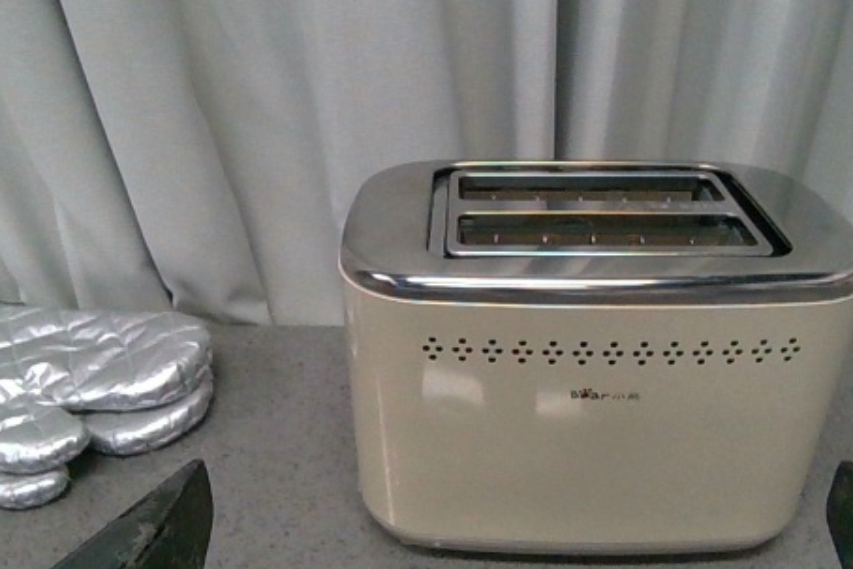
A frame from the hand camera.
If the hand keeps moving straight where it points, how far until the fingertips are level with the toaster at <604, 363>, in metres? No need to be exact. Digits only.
0.20
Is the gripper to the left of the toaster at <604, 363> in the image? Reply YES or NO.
YES
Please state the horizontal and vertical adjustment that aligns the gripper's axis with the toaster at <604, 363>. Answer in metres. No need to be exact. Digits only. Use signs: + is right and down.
[0.06, 0.12]
